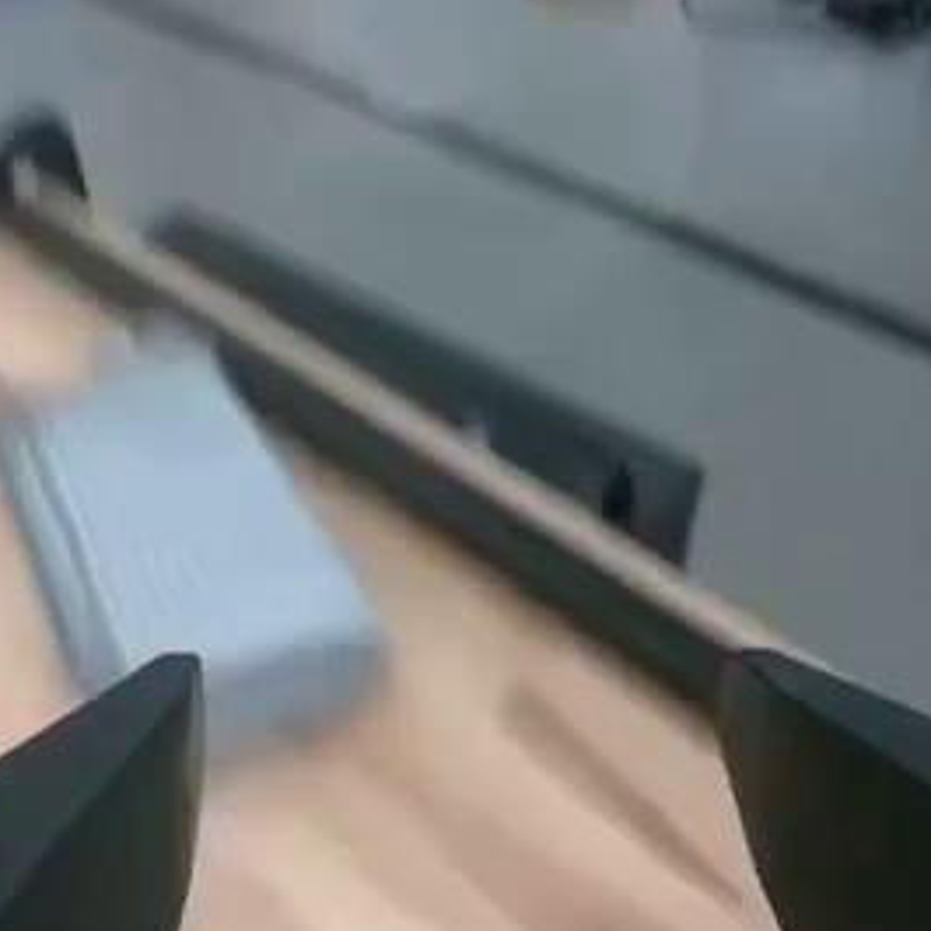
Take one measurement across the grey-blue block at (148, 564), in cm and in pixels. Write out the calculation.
Real size ≈ 10.2 cm
Opposite edges: (48, 612), (298, 494)
Size in pixels = sqrt((298 - 48)^2 + (612 - 494)^2) = 276 px
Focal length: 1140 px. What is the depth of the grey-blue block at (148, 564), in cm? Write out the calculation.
Depth = focal length * real size / size in pixels = 1140 * 10.2 / 276 = 42.1 cm
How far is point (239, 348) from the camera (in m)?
0.505
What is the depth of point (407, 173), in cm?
227.5
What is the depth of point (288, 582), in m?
0.401
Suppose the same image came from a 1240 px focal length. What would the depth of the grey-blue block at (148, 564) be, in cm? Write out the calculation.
Depth = focal length * real size / size in pixels = 1240 * 10.2 / 276 = 45.8 cm
